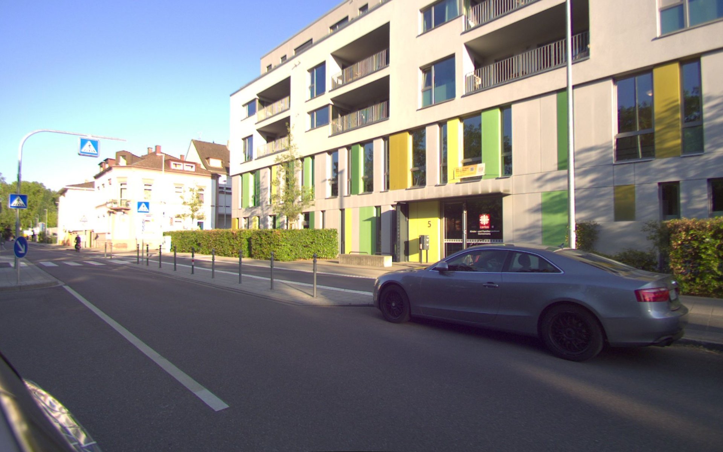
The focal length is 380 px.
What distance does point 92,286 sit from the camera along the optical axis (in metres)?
11.8

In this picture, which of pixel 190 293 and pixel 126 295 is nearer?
pixel 126 295

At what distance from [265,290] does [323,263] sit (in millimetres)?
9825

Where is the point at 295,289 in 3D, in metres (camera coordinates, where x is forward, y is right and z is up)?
(11.13, -1.78, -1.86)

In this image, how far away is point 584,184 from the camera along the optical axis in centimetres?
1356

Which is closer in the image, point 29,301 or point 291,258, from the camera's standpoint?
point 29,301

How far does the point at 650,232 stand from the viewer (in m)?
9.04

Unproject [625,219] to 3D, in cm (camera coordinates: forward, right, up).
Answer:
(945, 678, 14)

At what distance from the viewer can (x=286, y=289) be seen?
11105 mm

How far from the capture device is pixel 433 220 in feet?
59.7

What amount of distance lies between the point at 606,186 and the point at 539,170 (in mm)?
2348

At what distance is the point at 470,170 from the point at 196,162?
159 ft

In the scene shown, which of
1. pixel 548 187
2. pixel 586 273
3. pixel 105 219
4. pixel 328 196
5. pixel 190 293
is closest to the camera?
pixel 586 273

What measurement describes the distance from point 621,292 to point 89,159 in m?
21.3

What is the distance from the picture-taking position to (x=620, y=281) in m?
4.26

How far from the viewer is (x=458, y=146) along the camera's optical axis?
17.4 metres

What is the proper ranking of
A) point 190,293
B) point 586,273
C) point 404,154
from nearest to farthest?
point 586,273
point 190,293
point 404,154

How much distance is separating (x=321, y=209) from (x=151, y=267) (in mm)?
10319

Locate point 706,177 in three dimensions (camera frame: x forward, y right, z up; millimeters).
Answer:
(11224, 10484, 1354)

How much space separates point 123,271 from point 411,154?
610 inches

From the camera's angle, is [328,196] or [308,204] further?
[328,196]

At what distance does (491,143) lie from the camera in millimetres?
16141

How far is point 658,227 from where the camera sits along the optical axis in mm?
8936
